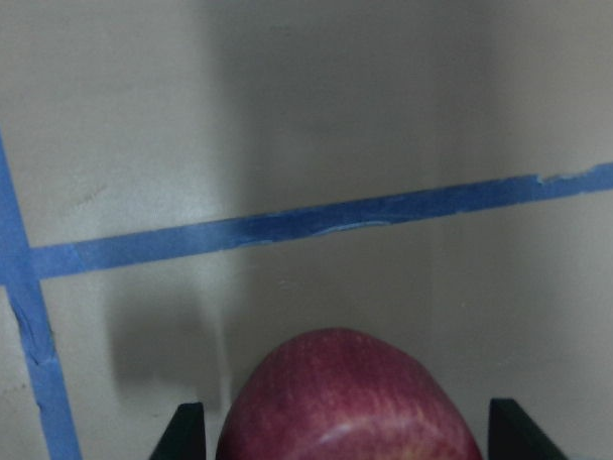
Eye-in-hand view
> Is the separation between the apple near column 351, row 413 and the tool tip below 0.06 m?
Yes
